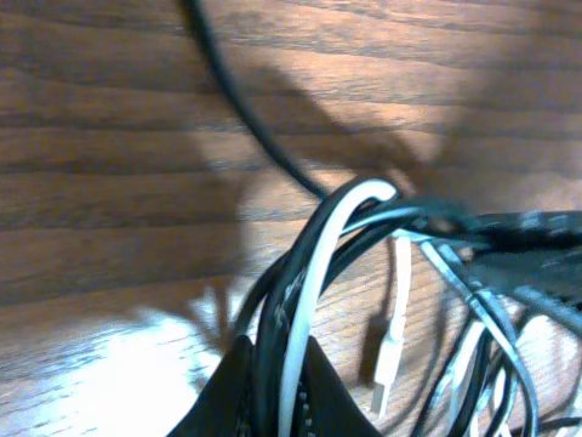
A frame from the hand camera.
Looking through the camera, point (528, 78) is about 15.5 centimeters away.
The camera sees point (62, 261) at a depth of 8.9 centimeters.
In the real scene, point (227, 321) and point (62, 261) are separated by 4.6 centimeters, point to point.
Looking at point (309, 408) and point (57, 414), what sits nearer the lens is point (309, 408).
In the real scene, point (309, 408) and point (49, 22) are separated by 9.0 centimeters, point to point.
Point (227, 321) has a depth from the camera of 11.3 centimeters.
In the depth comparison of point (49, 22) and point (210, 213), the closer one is point (49, 22).
